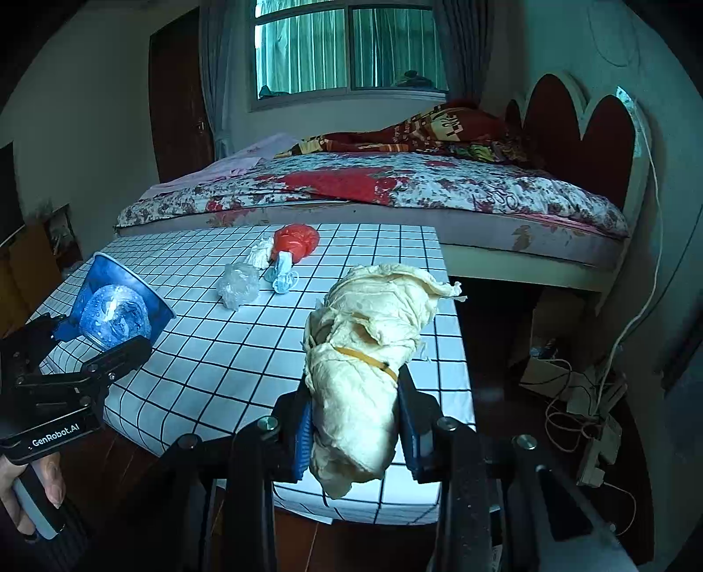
**Where along the depth axis is the table @ (220, 352), counting from the camera (centimetres)? No need to be exact. Say it as you would aloud. Not visible? Then just say "skip".**
Thirty centimetres

**Does this frame include the white wad?**
Yes

**Locate the red plastic bag with one point. Not visible? Then just say "skip".**
(297, 242)

